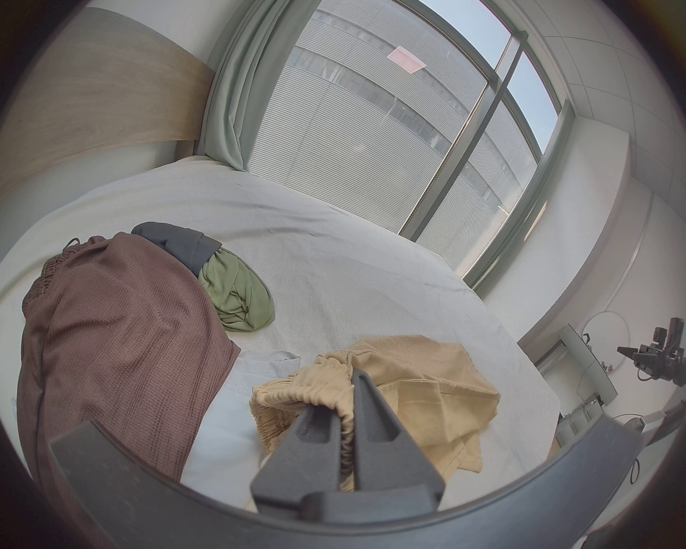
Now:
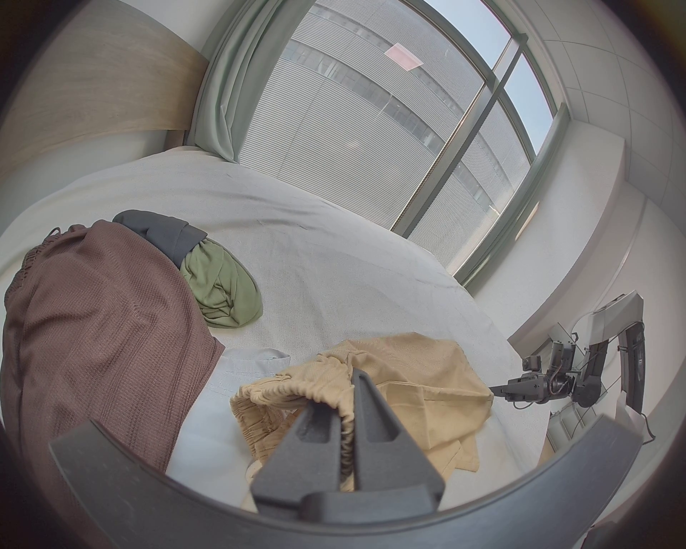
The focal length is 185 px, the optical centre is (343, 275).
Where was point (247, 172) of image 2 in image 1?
[256, 180]
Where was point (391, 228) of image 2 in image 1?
[399, 232]
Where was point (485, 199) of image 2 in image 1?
[493, 199]
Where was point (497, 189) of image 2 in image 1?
[505, 188]
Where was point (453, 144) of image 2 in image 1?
[460, 145]
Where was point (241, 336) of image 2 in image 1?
[255, 339]
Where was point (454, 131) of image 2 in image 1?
[460, 131]
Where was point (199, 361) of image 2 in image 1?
[218, 361]
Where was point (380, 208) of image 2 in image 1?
[388, 211]
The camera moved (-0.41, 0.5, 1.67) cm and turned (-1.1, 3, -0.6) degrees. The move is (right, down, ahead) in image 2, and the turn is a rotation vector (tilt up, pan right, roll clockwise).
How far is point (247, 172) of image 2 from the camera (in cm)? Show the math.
Same point in image 1: (256, 180)
Lens distortion: too large to triangulate
Depth by eye ≈ 76.1 cm
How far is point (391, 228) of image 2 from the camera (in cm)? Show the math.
Same point in image 1: (399, 232)
Lens distortion: small
Without the rotation = (399, 232) rotated by (1.1, -3, 0.6) degrees = (389, 229)
Parallax in x = 389 - 391 = -2 px, too small to triangulate
Depth by eye ≈ 152.6 cm
